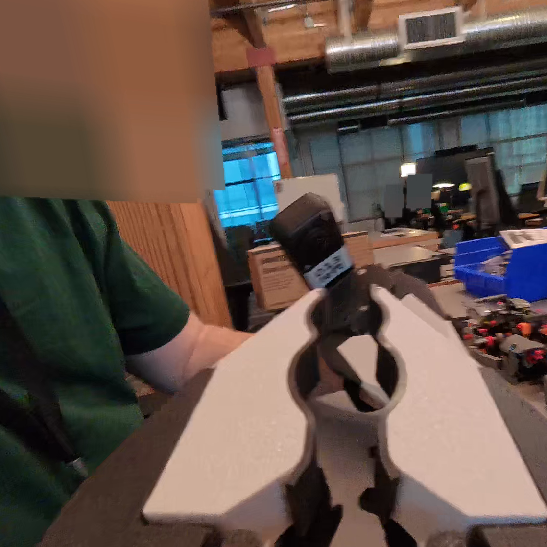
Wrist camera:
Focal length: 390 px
how far is it point (119, 405) to point (108, 330)
(Unit: mm) Leave out the unit.
73
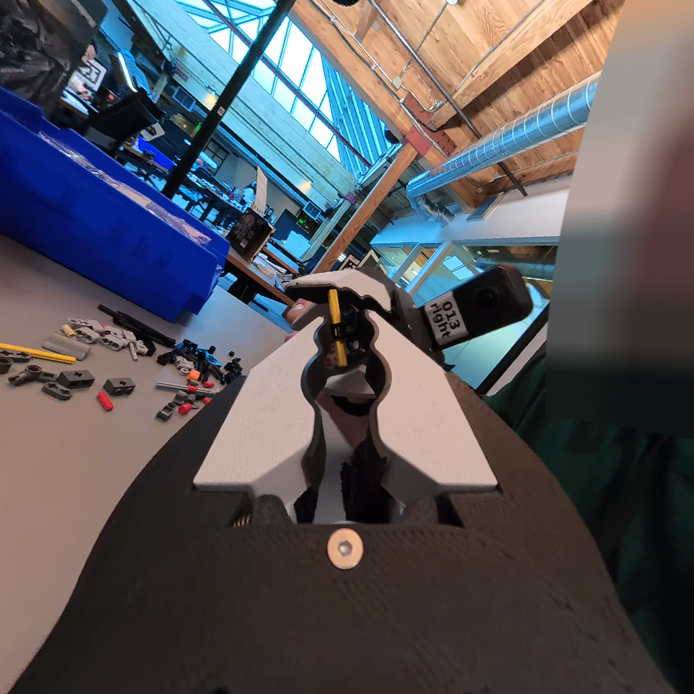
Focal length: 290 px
how far is it point (81, 143) to point (548, 121)
(Unit: mm) Leave out the unit.
2667
